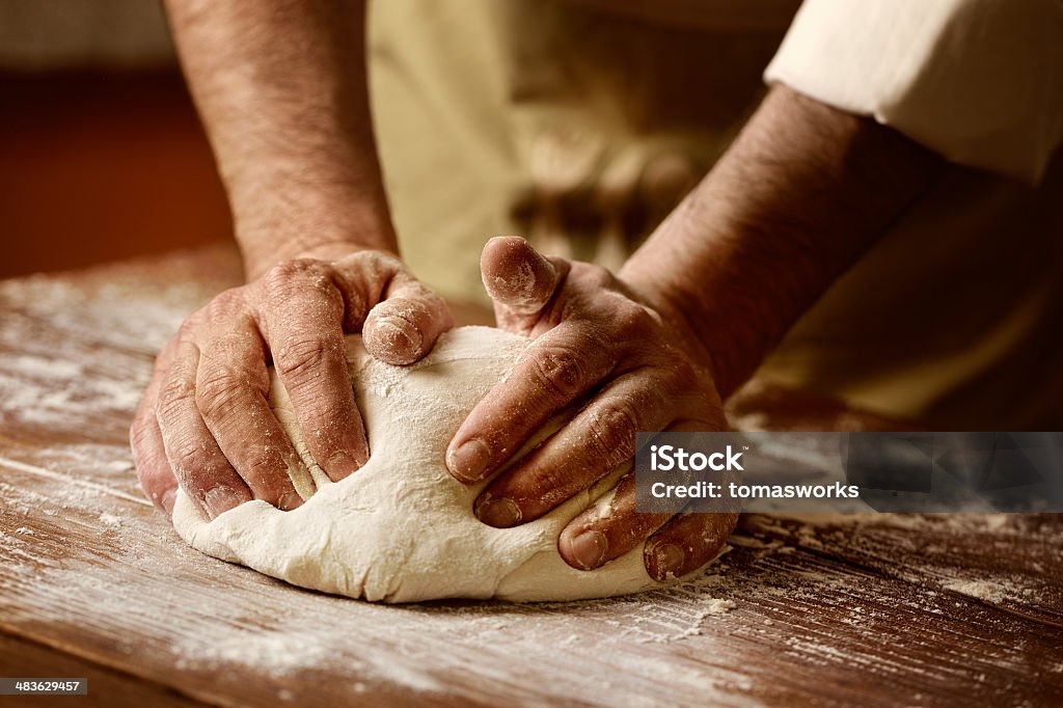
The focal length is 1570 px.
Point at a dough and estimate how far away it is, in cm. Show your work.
Position in the image: (407, 497)
Edge pixels: (178, 497), (641, 548)
Span in the image = sqrt((641 - 178)^2 + (548 - 497)^2) = 466 px
Actual span ≈ 25.0 cm
Distance from the camera = focal length * actual span / span in the image = 1570 * 25.0 / 466 = 84.2 cm
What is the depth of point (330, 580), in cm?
82.2
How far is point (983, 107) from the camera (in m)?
1.02
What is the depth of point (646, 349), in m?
0.89
